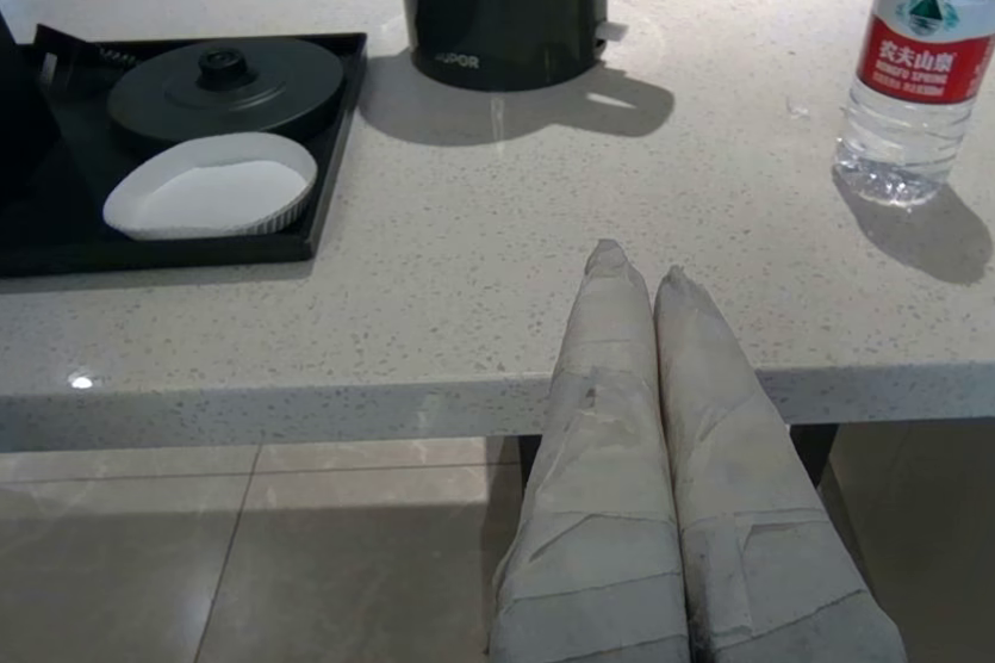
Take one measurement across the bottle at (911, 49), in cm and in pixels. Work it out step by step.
Physical size: about 5.7 cm
Opposite edges: (866, 39), (986, 67)
Size in pixels = sqrt((986 - 866)^2 + (67 - 39)^2) = 123 px
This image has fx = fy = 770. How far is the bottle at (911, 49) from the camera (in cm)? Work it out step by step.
Distance from the camera = focal length * physical size / size in pixels = 770 * 5.7 / 123 = 35.7 cm
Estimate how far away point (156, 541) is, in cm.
124.7
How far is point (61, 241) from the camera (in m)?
0.382
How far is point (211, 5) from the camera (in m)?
0.595
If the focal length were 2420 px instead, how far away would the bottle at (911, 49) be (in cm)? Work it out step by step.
Distance from the camera = focal length * physical size / size in pixels = 2420 * 5.7 / 123 = 112.1 cm
